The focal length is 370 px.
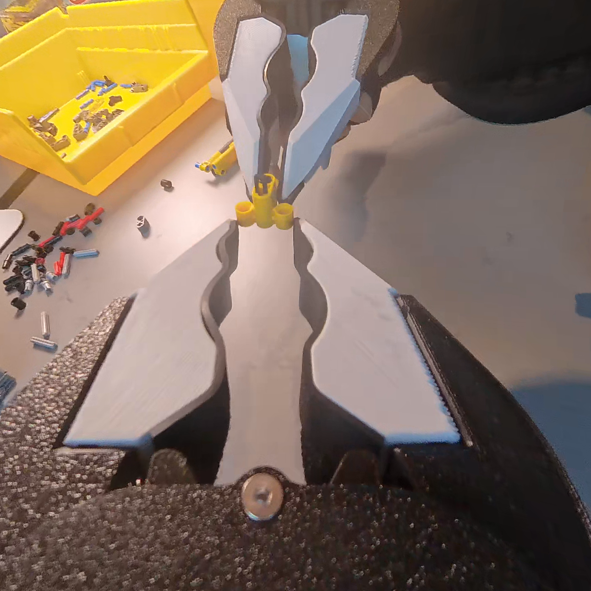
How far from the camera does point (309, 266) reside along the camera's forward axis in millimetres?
108

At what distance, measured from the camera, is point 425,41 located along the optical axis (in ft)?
0.84

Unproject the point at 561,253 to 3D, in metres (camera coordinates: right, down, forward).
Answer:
(0.149, -0.026, 0.216)

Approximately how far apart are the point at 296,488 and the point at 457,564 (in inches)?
0.85

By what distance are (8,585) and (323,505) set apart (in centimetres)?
3.9

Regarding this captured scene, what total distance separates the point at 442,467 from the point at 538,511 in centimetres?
1.3

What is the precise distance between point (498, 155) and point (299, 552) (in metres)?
0.29

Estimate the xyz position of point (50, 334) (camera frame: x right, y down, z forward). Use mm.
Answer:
(-182, 27, 267)

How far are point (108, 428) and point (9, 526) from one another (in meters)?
0.02

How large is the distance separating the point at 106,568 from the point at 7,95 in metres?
0.63

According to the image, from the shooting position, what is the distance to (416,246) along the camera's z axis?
0.24m

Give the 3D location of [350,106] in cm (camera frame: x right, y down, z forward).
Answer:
(2.5, -8.6, 15.9)

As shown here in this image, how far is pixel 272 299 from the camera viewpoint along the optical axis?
0.24 meters

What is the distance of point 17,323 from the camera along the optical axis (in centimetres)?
28.0

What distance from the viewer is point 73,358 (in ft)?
0.25

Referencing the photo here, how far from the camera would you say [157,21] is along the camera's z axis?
0.38 meters

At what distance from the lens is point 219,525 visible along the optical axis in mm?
52

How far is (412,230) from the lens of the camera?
0.811 ft
